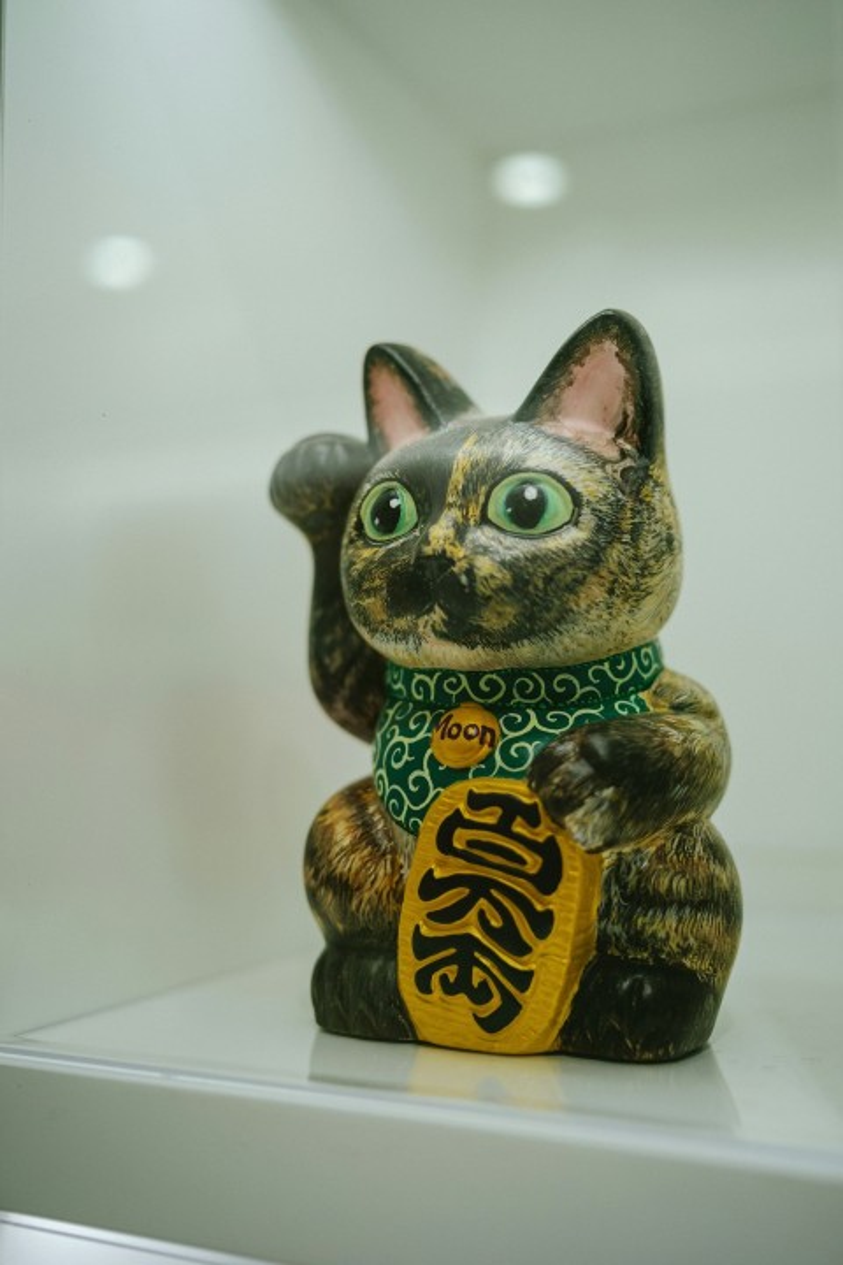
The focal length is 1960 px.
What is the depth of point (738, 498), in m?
0.961
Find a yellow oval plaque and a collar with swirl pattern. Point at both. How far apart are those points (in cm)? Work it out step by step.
Yellow oval plaque: at (494, 919), depth ≈ 76.7 cm
Collar with swirl pattern: at (492, 722), depth ≈ 78.9 cm
Difference in the image plane ≈ 7.6 cm
Depth difference = 78.9 - 76.7 = 2.2 cm
Distance = sqrt(difference in the image plane^2 + depth difference^2) = sqrt(7.6^2 + 2.2^2) = 7.9 cm
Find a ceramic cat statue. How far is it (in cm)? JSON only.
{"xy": [510, 717], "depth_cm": 78.9}
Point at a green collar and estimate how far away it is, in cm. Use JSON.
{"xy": [531, 684], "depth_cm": 78.8}
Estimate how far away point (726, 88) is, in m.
0.897
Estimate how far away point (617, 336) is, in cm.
78.9
